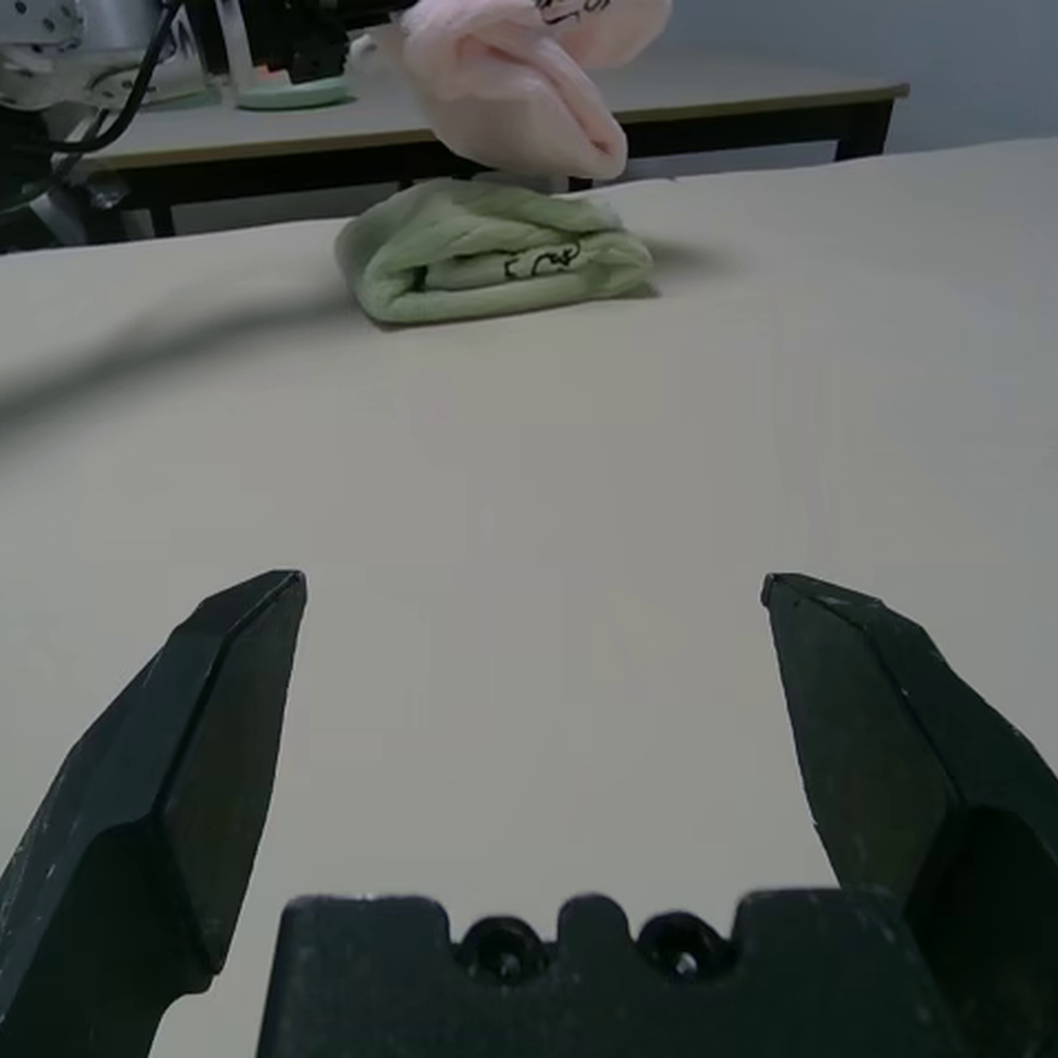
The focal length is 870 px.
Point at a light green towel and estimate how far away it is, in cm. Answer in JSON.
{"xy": [455, 247], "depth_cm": 48.8}
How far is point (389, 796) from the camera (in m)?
0.211
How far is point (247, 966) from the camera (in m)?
0.176
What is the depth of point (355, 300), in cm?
52.1
